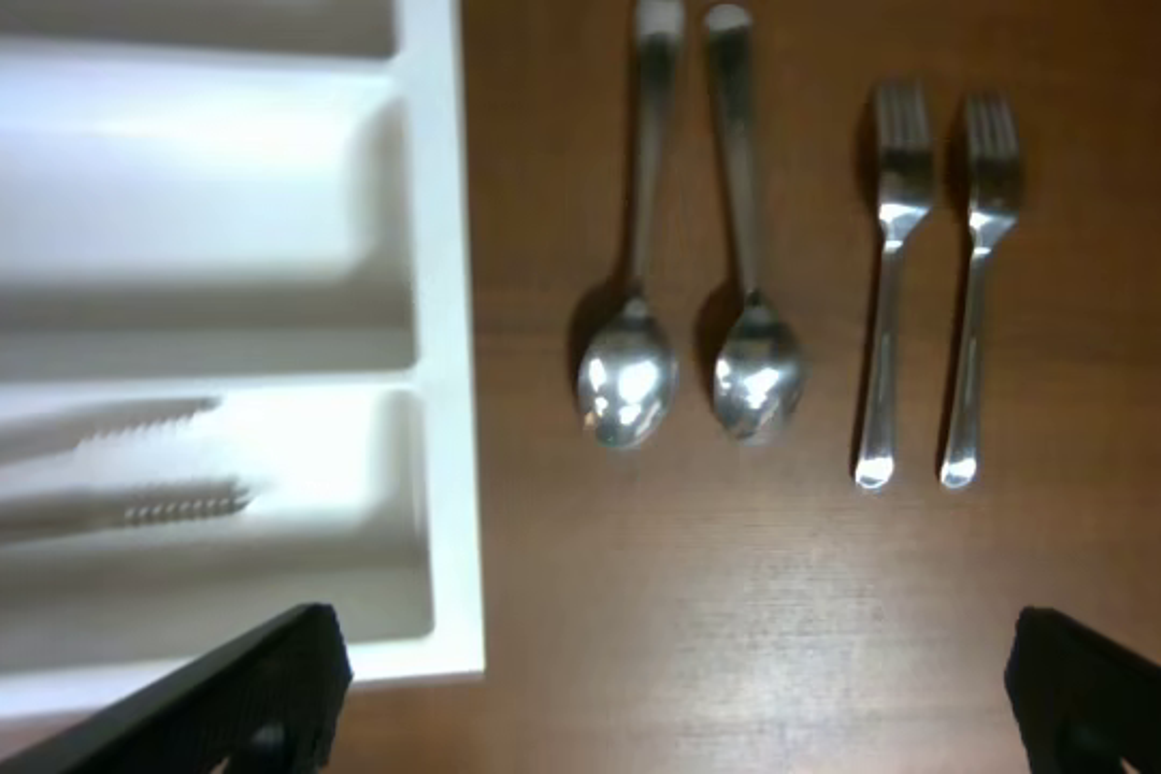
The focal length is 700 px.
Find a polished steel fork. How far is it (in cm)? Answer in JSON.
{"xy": [992, 140], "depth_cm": 31.9}
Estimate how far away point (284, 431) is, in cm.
28.2
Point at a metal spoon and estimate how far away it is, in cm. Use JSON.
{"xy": [757, 368], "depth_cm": 30.8}
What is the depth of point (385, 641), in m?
0.26
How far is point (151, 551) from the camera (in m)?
0.28
